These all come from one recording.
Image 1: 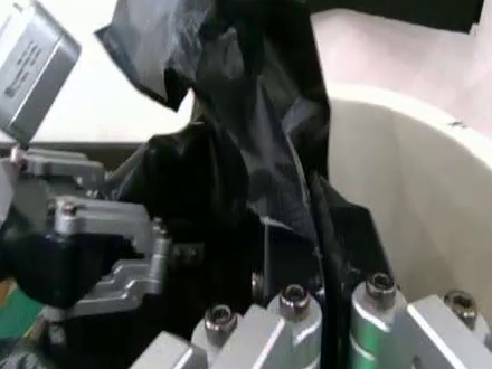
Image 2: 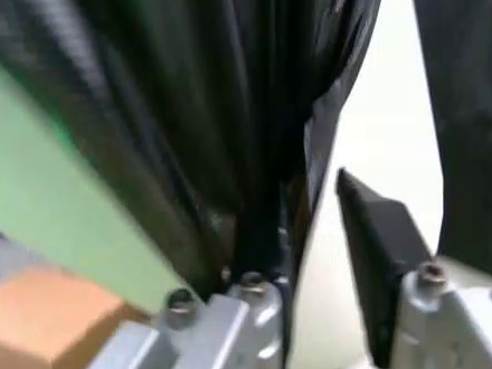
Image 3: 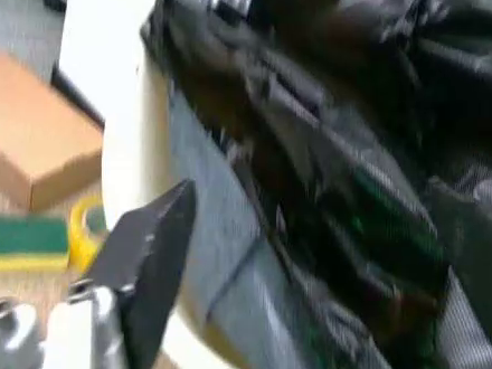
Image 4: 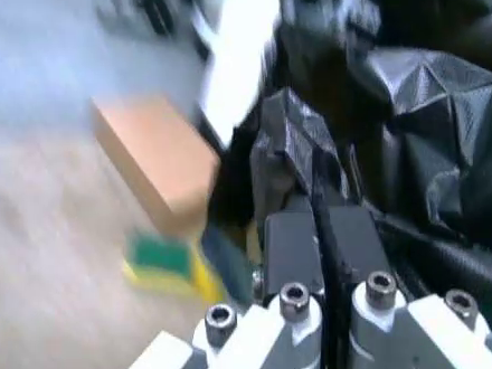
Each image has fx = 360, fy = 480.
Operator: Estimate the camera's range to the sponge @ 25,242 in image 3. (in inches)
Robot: Around 22.6 in
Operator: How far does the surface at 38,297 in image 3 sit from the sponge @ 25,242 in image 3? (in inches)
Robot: Around 2.8 in
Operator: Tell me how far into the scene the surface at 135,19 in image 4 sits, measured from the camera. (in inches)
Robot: Around 51.0 in
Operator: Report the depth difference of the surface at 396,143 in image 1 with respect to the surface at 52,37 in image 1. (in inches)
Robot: Around 2.8 in
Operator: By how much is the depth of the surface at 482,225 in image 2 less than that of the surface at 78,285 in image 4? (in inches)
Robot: 10.0 in
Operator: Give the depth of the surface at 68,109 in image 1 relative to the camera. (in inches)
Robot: Around 23.9 in
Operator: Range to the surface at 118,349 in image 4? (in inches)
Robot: Around 21.6 in
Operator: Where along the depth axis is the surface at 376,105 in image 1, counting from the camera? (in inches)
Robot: Around 8.9 in
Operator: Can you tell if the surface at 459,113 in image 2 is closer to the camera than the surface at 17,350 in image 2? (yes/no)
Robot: Yes
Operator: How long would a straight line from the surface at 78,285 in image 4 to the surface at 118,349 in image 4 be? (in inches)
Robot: Around 4.3 in
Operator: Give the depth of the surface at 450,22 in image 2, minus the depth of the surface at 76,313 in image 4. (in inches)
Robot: -9.1 in
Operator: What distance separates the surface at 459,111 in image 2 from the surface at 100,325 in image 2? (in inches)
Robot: Around 23.6 in
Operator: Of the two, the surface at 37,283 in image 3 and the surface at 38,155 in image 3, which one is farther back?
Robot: The surface at 38,155 in image 3
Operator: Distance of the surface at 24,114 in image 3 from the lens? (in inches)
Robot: Around 28.2 in
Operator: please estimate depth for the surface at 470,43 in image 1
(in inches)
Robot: Around 15.2 in
